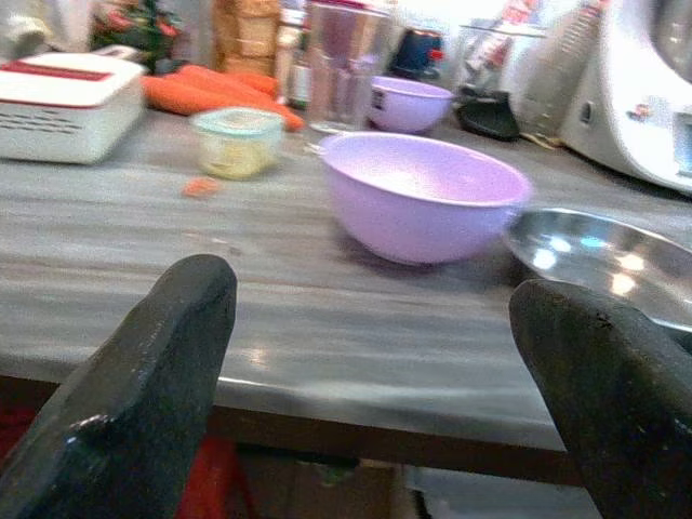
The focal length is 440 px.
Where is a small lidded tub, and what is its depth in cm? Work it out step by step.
Pixel: (234, 141)
Endpoints: (199, 151), (284, 133)
Size in the image = sqrt((284 - 199)**2 + (151 - 133)**2) = 87 px
True size ~ 7.8 cm
Distance = focal length * true size / size in the image = 440 * 7.8 / 87 = 39.4 cm
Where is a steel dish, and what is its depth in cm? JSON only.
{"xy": [606, 254], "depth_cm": 32.9}
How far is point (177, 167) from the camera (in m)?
0.398
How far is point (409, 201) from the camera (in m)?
0.243
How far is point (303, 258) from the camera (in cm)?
29.2
